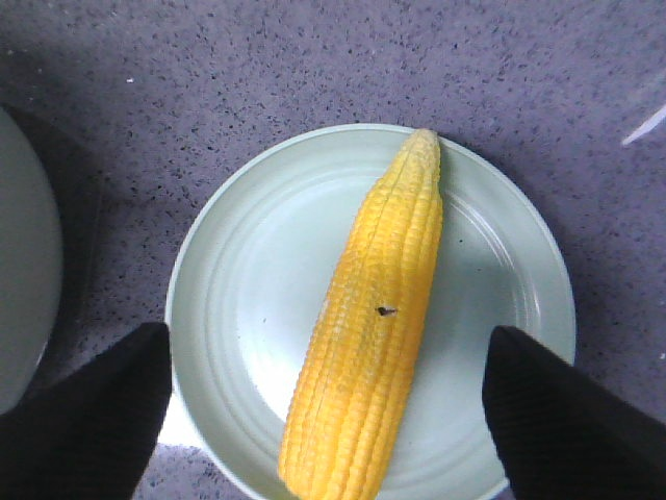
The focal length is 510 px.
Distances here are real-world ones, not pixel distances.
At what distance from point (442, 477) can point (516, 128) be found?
184 mm

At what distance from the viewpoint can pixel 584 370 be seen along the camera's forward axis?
0.873 ft

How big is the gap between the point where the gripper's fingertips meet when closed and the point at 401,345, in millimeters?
111

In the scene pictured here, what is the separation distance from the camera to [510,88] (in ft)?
0.953

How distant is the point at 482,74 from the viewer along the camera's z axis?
29.3cm

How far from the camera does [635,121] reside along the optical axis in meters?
0.284

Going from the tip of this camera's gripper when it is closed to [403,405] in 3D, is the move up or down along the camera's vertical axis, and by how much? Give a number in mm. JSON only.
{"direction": "down", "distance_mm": 46}

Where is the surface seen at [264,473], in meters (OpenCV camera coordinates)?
(-0.032, 0.114, 0.248)

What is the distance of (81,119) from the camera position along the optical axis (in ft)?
1.002

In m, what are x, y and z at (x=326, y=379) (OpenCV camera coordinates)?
(-0.003, 0.063, 0.225)

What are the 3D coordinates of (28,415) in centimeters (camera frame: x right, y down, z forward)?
(-4.5, 2.7, 7.8)

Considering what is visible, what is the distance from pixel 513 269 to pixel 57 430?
0.733 feet

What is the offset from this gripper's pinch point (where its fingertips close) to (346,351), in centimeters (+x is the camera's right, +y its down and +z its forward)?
(0.5, 2.1, 10.4)

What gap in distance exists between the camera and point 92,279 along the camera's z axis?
0.950 ft

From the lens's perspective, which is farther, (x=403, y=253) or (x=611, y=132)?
(x=611, y=132)

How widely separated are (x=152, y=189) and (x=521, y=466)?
24.8 centimetres

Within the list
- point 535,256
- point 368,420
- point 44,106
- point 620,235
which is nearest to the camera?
point 368,420

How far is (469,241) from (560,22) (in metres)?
0.139

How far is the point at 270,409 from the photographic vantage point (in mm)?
263

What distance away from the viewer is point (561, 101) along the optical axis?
0.944 ft

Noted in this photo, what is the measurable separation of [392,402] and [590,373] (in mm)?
112

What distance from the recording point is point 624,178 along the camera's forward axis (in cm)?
27.9

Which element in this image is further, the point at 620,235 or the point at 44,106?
the point at 44,106

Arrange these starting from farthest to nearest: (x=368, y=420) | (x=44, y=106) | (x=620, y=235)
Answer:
1. (x=44, y=106)
2. (x=620, y=235)
3. (x=368, y=420)

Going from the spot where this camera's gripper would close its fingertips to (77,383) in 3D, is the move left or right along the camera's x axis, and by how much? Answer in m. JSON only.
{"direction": "left", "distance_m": 0.043}

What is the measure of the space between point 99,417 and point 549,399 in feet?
0.254

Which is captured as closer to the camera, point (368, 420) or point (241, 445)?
point (368, 420)
